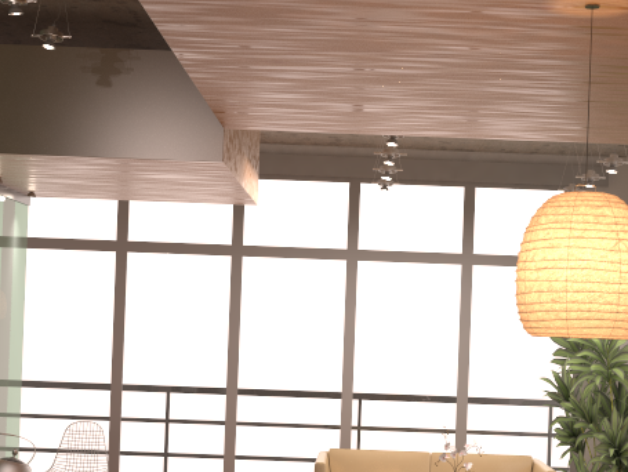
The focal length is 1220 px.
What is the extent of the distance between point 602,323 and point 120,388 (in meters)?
7.74

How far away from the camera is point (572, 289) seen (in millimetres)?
3549

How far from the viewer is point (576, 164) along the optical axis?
10796 millimetres

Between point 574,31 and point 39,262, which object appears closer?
point 574,31

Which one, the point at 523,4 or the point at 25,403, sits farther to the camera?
the point at 25,403

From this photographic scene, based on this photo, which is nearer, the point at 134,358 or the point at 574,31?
the point at 574,31

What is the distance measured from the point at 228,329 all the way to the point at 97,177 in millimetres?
3668

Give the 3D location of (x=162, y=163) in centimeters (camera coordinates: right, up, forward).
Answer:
(-81, 38, 660)

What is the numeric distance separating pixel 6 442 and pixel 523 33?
5.30m

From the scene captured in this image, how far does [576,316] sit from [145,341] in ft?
25.0

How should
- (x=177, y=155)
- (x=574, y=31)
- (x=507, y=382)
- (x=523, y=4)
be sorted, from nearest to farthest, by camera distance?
(x=523, y=4) < (x=574, y=31) < (x=177, y=155) < (x=507, y=382)

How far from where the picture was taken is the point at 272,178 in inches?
428

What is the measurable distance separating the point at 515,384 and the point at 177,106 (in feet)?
17.2

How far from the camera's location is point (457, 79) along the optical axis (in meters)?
4.97

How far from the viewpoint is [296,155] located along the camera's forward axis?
1084cm

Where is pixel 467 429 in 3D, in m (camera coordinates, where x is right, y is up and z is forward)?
(1.35, -1.72, 10.64)

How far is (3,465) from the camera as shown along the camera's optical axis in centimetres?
587

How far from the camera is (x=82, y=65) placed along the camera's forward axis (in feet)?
21.4

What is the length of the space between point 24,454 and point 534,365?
15.0 ft

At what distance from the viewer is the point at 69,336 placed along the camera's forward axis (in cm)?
1084

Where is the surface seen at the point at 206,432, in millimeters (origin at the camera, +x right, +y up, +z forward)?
(-952, -1741, 10724)

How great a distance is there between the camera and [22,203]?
849cm

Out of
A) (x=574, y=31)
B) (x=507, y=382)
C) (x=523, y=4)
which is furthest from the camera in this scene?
(x=507, y=382)
